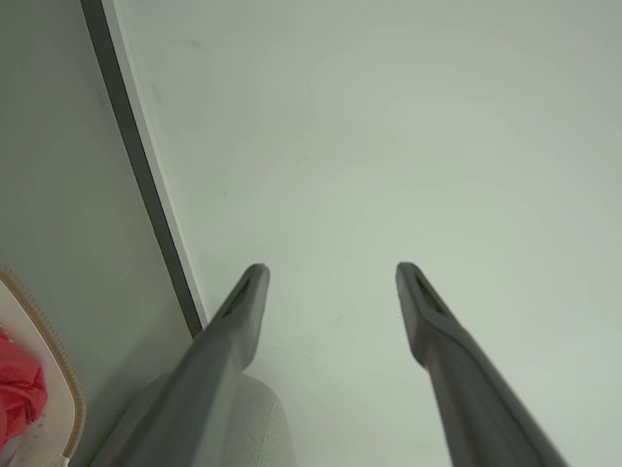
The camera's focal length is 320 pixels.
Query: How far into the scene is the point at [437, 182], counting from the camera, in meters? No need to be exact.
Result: 0.62m
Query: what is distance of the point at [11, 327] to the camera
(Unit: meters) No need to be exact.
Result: 0.35m
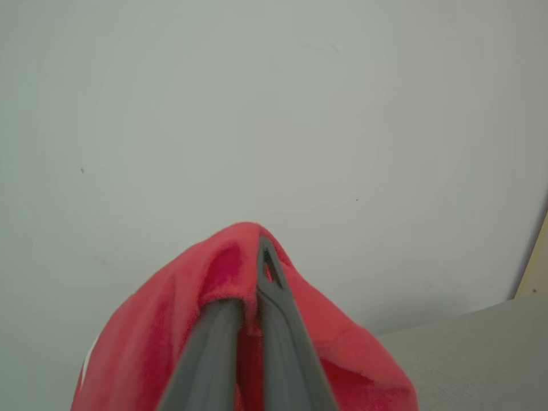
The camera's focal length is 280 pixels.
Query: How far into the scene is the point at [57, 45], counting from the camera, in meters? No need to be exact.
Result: 0.37m
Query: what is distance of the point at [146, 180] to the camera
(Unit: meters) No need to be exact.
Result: 0.45m
